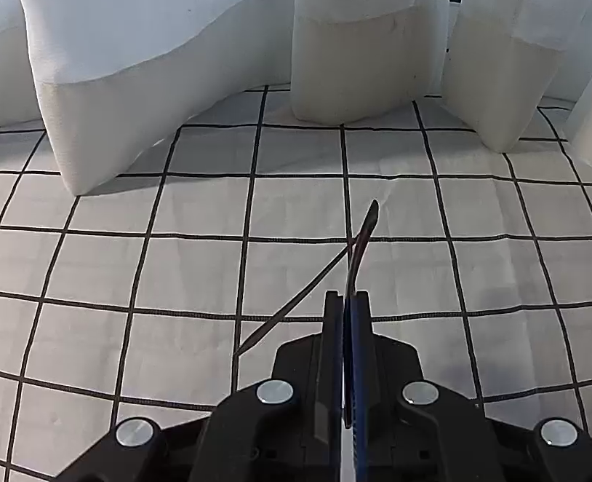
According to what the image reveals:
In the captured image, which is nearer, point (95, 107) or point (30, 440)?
point (30, 440)

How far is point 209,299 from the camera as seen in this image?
0.18m

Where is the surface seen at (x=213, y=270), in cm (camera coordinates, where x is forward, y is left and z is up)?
(18.8, 3.5, -1.3)

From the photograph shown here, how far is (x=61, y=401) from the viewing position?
0.494 ft

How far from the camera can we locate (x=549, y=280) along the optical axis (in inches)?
7.19

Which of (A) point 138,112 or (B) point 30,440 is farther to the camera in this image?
(A) point 138,112

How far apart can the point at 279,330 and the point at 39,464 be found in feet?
0.37

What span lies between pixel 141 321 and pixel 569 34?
0.24m

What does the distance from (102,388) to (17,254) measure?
0.08 meters

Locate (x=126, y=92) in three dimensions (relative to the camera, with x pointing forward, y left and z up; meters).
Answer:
(0.181, 0.077, 0.063)

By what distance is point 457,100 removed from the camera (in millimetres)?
238

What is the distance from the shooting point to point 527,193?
0.701ft

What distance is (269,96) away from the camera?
0.842 ft

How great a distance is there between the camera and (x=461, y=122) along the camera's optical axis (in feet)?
0.80

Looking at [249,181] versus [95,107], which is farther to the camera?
[249,181]

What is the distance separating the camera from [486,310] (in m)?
0.17

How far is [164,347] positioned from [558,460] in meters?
0.14

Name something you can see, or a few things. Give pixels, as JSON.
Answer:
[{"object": "thin dark strip", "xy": [361, 244]}]
